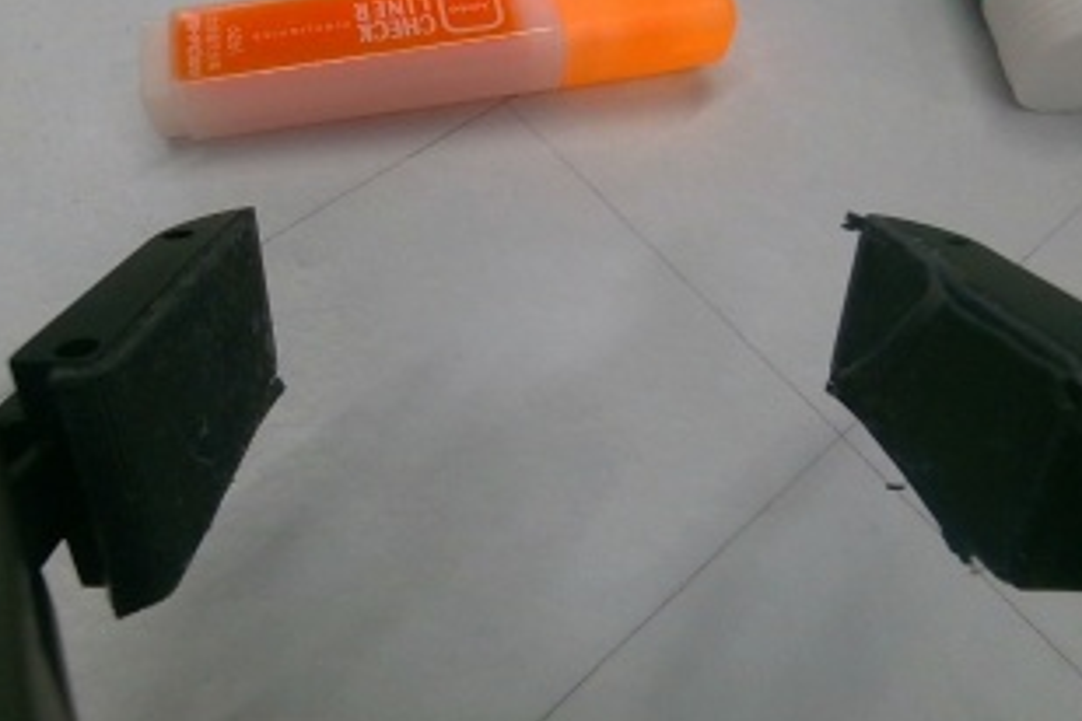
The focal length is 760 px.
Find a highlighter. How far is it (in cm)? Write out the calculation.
Location: (572, 22)
Opposite edges: (144, 80), (730, 0)
Size in the image = √((730 − 144)² + (80 − 0)²) = 591 px
Physical size ≈ 11.3 cm
Distance = focal length × physical size / size in the image = 760 × 11.3 / 591 = 14.5 cm
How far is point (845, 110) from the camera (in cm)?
16.3
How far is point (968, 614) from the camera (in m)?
0.119
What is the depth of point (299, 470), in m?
0.123
